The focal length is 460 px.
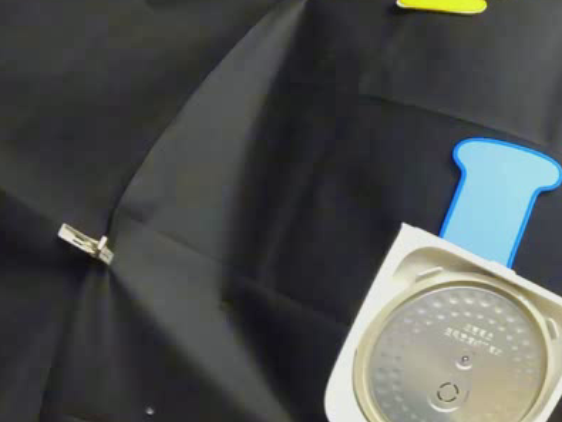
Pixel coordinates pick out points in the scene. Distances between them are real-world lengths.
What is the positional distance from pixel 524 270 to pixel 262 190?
17.39 inches

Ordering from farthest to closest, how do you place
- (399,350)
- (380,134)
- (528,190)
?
(380,134) → (528,190) → (399,350)

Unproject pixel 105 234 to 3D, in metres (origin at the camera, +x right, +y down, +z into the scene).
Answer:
(-0.285, 0.032, 0.697)

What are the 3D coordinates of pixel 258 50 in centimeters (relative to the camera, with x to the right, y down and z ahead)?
(-6.5, -35.7, 85.9)

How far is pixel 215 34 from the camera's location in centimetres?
78.4

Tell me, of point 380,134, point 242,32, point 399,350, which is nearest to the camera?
point 399,350

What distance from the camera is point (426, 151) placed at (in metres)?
0.65

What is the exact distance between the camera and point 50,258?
0.61 metres

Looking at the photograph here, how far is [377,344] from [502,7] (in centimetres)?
75.2

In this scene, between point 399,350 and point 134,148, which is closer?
point 399,350

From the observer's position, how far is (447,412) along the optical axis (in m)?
0.39

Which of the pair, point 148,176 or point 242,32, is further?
point 242,32

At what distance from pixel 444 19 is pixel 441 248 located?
61.1 cm

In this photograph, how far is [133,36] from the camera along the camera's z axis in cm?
64.2

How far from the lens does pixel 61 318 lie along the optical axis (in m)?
0.62

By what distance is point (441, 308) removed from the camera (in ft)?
1.32

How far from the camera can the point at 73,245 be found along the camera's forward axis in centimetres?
64.1

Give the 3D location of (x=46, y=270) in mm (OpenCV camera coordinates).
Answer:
(-351, 78, 601)

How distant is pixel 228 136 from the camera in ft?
2.64

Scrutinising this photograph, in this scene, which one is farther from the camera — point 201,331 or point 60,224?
point 201,331

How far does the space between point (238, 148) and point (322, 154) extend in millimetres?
158

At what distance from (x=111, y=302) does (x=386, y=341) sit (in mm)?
476

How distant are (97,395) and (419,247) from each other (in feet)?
1.86
